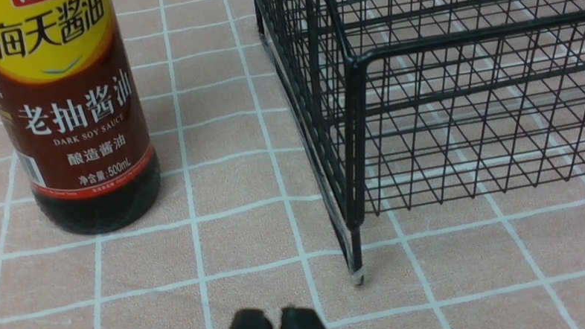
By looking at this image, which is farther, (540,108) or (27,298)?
(540,108)

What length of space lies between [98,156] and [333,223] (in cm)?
11.8

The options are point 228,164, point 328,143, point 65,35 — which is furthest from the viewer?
point 228,164

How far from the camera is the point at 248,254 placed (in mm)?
323

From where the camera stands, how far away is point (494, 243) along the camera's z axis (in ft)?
1.055

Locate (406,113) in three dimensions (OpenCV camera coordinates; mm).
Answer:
(66, -30, 398)

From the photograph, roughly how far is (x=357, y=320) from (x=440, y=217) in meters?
0.076

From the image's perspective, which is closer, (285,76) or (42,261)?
(42,261)

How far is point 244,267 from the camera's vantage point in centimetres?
31.7

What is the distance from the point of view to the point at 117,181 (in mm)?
323

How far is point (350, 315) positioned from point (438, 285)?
4.4 cm

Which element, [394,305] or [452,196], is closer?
[394,305]

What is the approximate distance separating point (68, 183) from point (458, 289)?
0.186 metres

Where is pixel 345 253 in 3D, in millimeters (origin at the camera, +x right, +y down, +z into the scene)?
(25, 42, 315)

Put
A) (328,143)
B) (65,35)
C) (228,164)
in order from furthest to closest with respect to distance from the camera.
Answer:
(228,164) > (328,143) > (65,35)

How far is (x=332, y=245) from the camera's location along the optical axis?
325mm

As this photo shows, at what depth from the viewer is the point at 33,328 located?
0.296m

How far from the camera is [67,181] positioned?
1.026ft

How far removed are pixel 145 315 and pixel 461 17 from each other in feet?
1.012

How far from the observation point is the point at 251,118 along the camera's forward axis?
408mm

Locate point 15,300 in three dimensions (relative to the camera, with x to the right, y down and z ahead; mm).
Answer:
(-130, 64, 308)

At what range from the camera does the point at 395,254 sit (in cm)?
31.9

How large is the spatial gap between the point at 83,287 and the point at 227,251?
70 millimetres
